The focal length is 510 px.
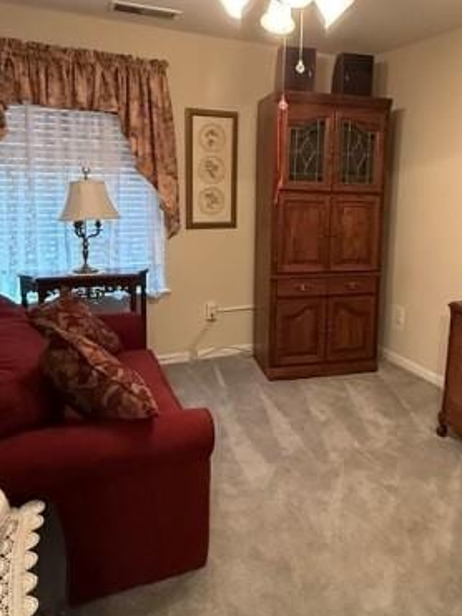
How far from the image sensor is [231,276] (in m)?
3.98

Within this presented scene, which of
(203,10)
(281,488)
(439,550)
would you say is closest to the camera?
(439,550)

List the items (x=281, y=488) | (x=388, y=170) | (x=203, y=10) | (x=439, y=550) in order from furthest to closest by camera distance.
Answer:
1. (x=388, y=170)
2. (x=203, y=10)
3. (x=281, y=488)
4. (x=439, y=550)

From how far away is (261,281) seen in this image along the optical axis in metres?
3.77

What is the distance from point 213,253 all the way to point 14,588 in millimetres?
2802

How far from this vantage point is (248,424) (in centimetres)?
303

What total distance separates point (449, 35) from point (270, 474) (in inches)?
115

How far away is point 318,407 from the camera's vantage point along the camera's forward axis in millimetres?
3205

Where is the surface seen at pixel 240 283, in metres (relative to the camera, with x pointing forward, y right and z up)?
(4.01, 0.10, 0.22)

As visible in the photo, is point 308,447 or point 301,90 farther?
point 301,90

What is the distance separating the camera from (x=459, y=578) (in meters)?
1.87

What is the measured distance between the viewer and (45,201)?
3.45 m

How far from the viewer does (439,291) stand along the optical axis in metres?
3.38

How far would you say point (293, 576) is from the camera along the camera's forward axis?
6.34 ft

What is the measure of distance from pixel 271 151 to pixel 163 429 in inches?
89.0

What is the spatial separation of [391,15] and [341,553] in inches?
113

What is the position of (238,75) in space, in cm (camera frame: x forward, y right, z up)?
(361, 7, 173)

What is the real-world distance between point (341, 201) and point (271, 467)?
184 cm

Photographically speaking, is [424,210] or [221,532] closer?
[221,532]

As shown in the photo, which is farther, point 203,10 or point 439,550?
point 203,10

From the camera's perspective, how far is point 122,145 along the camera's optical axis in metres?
3.49

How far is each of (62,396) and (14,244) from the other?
2017mm

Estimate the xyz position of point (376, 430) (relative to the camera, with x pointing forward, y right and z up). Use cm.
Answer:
(290, 85, -69)
